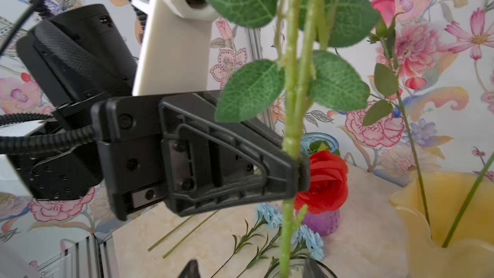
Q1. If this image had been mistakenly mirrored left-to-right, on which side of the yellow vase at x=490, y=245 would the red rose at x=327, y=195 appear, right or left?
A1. right

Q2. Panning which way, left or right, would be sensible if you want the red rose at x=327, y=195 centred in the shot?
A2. right

